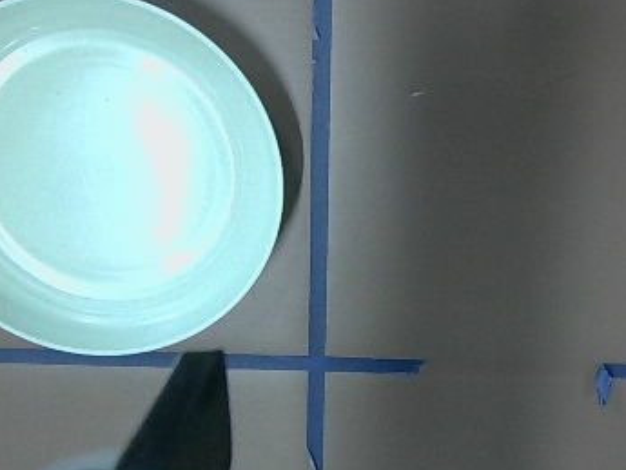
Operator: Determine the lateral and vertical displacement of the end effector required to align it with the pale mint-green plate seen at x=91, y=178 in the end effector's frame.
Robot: Left 19 centimetres, down 3 centimetres.
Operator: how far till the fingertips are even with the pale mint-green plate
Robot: 29 centimetres.
